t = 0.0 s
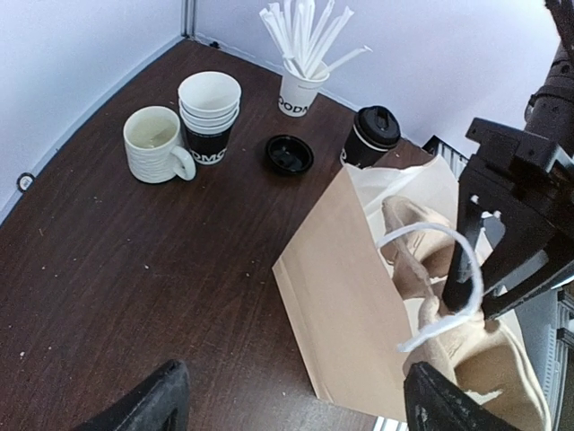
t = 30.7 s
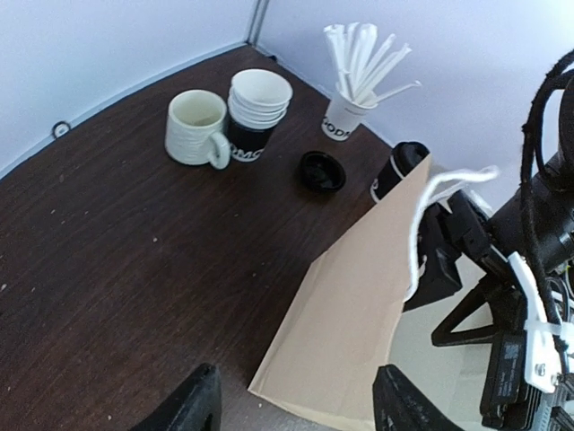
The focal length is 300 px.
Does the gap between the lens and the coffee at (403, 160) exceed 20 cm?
yes
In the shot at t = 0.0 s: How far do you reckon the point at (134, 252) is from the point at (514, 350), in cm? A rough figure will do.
roughly 46 cm
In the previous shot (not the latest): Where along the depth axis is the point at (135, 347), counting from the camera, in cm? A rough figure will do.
roughly 35 cm
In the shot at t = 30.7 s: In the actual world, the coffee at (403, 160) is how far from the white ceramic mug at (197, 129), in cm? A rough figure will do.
roughly 33 cm
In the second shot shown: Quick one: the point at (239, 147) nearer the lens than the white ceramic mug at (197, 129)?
no
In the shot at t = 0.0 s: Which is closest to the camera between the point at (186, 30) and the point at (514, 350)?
the point at (514, 350)
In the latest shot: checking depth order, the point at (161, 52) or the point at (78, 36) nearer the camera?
the point at (78, 36)
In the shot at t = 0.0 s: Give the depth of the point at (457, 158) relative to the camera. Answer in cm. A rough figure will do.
roughly 70 cm
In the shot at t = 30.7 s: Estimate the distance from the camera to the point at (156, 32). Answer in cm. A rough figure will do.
roughly 48 cm
